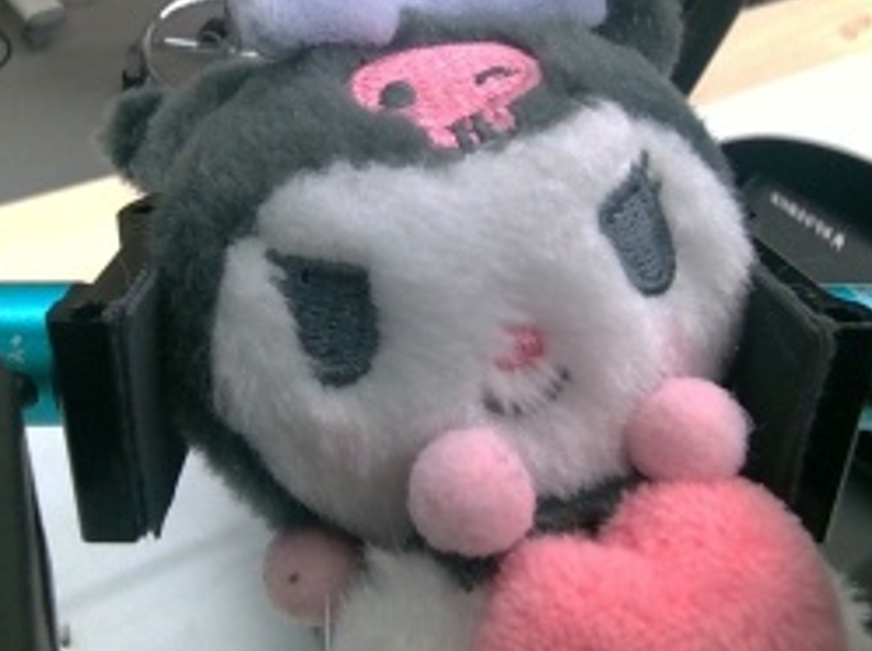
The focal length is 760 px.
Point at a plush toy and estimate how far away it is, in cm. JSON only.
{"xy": [450, 239], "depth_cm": 7.4}
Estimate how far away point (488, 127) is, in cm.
7.9
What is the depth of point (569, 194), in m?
0.07
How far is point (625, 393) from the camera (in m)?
0.08
